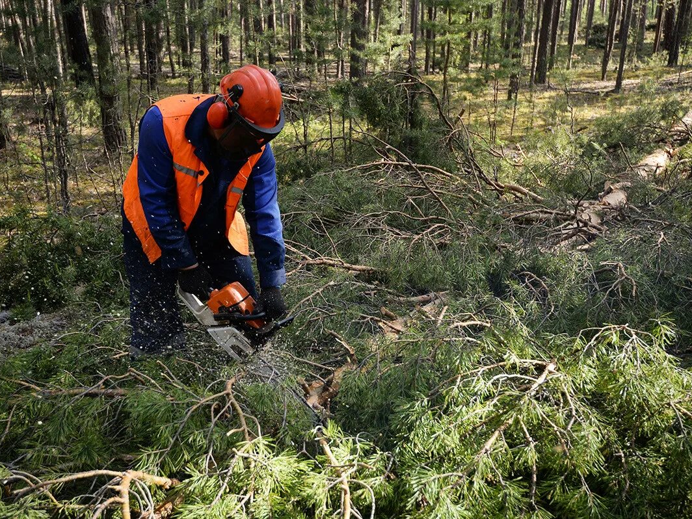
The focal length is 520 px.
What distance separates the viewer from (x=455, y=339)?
2.18 metres

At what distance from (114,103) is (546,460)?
7016 mm

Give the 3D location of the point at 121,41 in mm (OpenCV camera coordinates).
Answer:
(-3778, -3660, 8855)

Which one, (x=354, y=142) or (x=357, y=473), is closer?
(x=357, y=473)

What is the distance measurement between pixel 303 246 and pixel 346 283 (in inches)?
32.5

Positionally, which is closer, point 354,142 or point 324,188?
point 324,188

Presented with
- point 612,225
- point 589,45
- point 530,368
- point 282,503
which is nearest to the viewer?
point 282,503

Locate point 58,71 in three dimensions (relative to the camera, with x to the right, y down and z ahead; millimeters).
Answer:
(-3686, -2410, 6771)

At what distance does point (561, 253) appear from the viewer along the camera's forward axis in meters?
3.43

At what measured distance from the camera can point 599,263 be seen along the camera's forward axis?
3300 millimetres

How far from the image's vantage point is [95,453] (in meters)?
1.80

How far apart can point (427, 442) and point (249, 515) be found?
61 centimetres

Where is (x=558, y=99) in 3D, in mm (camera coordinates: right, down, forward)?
(5104, -3836, 12487)

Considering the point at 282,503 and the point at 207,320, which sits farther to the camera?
the point at 207,320

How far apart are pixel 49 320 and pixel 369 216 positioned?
2714mm

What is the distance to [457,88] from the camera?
11.2 meters

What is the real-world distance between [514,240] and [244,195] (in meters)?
2.03

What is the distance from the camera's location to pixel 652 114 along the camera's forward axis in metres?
7.98

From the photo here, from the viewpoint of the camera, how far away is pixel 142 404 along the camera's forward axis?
1.89 m

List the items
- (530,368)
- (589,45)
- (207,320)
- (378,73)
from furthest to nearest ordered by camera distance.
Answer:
1. (589,45)
2. (378,73)
3. (207,320)
4. (530,368)

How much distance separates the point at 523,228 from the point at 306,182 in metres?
2.08

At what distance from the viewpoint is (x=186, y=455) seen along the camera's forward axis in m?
1.72

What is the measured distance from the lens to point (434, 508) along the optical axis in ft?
4.90
